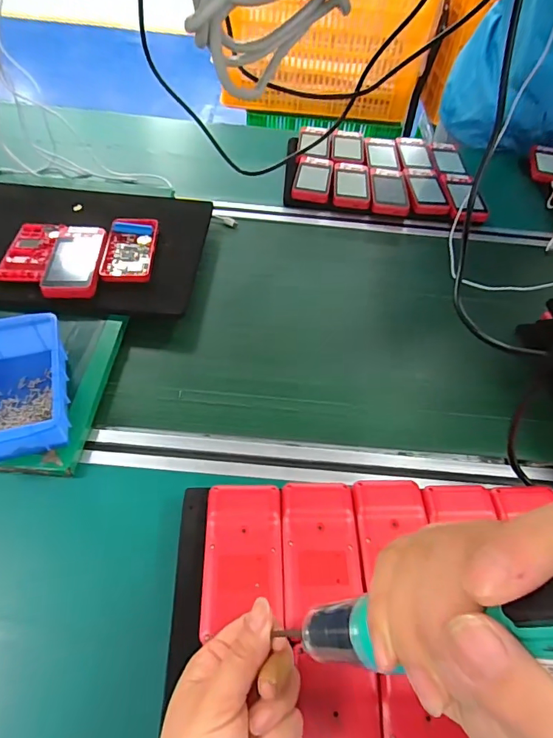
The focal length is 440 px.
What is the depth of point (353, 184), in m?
0.768
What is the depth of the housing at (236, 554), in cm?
35.4
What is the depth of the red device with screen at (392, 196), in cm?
77.3
